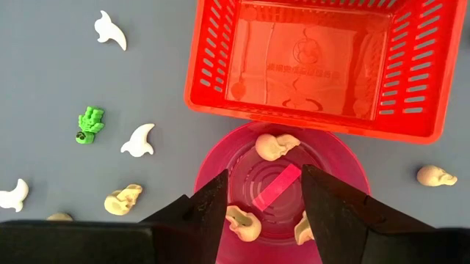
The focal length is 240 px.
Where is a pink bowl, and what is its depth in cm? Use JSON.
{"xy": [345, 165], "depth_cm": 16.5}
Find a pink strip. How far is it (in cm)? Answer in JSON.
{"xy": [277, 185], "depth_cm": 20.0}
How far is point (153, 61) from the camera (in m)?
0.21
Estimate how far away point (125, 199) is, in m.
0.20
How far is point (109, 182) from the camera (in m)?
0.22
